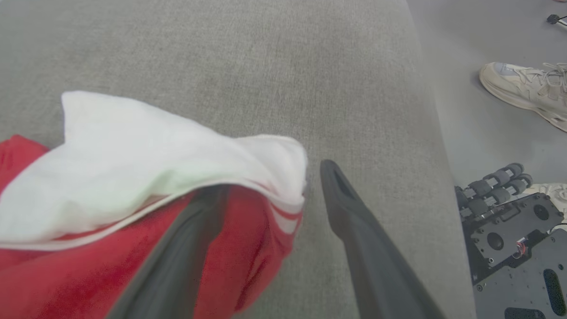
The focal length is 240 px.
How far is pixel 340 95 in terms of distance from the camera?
0.19 m

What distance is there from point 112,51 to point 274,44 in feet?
0.44

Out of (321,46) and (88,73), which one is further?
(321,46)

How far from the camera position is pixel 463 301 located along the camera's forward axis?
0.13 metres

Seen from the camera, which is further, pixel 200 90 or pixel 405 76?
pixel 405 76

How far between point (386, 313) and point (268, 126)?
12.7cm

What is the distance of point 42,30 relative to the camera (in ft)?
0.64

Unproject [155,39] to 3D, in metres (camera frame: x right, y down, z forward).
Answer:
(-0.109, -0.101, 0.191)

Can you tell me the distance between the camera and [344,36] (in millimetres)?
222

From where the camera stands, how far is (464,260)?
14.1 cm

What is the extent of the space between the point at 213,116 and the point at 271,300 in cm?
11.6

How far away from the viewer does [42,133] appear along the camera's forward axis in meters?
0.14

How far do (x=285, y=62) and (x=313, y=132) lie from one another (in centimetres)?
7.2

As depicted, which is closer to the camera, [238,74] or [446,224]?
[446,224]

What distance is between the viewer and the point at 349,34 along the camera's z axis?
224 millimetres

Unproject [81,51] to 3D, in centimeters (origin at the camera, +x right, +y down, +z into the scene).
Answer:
(-16.4, -8.7, 18.0)

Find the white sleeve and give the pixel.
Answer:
(147, 163)

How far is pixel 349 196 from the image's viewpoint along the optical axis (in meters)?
0.08
